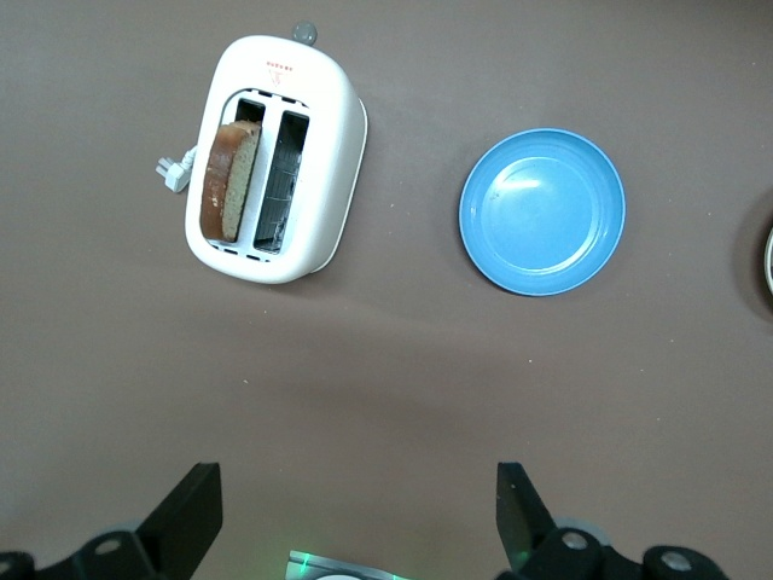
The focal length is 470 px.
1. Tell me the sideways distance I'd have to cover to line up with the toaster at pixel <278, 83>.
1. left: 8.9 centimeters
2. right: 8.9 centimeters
1. left: 8.9 centimeters
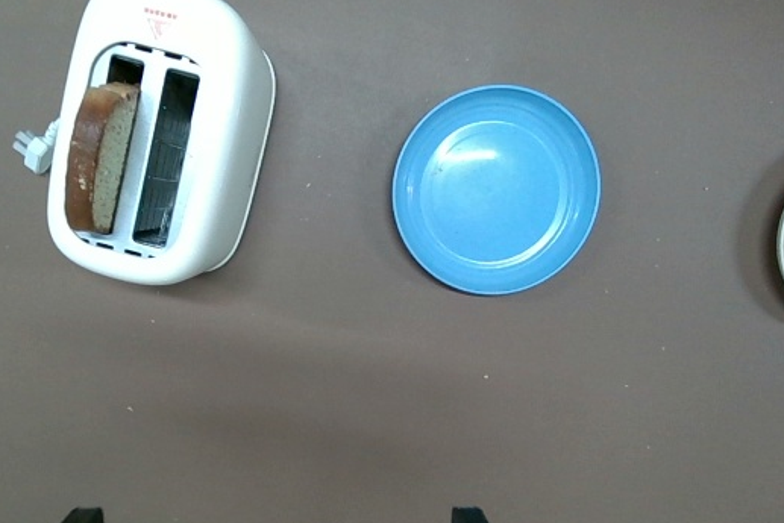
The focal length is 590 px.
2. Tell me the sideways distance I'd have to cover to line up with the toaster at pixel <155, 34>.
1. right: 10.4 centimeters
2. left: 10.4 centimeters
2. left: 10.4 centimeters
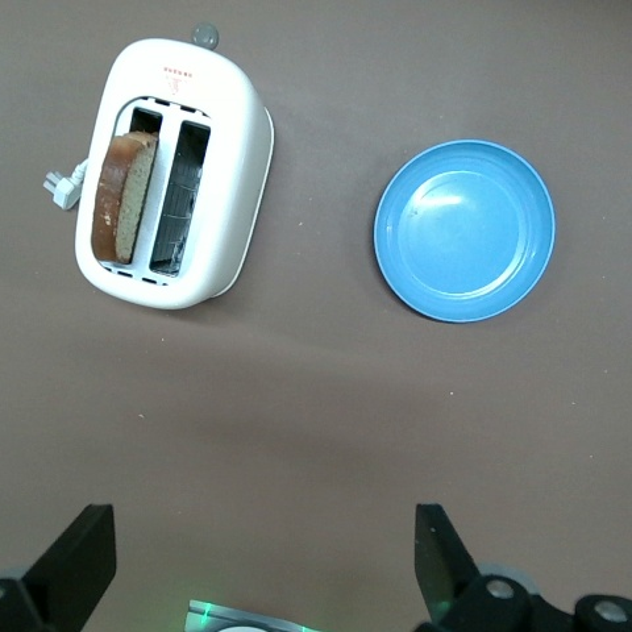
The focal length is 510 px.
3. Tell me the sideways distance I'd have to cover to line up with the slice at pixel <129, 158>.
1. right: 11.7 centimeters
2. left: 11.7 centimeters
2. left: 11.7 centimeters
